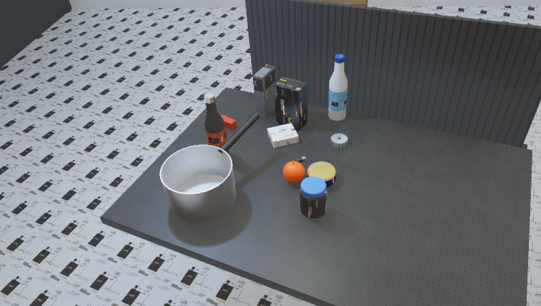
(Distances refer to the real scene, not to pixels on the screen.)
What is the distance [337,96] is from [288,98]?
0.538 ft

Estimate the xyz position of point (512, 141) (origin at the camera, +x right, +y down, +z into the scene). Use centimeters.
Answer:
(88.6, -4.2, 161.8)

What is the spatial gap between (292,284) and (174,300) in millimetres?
1140

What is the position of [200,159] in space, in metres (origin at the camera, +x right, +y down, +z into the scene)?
(-0.210, 0.020, 1.310)

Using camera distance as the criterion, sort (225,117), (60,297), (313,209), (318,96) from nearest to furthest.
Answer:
(313,209) → (225,117) → (318,96) → (60,297)

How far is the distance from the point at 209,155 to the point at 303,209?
1.080 ft

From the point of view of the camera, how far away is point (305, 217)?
3.918 ft

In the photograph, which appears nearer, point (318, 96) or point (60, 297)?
point (318, 96)

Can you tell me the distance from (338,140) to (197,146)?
0.450m

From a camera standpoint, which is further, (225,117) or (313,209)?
(225,117)

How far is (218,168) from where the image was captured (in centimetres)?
131.9

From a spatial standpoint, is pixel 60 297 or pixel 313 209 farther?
pixel 60 297

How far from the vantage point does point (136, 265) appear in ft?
7.087

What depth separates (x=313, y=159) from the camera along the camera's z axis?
4.509 feet

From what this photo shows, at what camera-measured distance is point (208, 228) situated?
118.3 centimetres

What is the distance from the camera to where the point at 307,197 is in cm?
113.9

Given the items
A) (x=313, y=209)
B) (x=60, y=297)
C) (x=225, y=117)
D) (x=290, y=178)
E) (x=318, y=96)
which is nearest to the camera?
(x=313, y=209)

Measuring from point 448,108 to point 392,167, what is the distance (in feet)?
1.599

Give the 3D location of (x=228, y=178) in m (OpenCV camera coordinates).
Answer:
(-0.113, 0.069, 1.174)

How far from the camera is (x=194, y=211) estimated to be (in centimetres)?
117.3

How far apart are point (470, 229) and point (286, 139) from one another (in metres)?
0.594

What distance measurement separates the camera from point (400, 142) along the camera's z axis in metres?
1.412

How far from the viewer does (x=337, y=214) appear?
1.197 meters
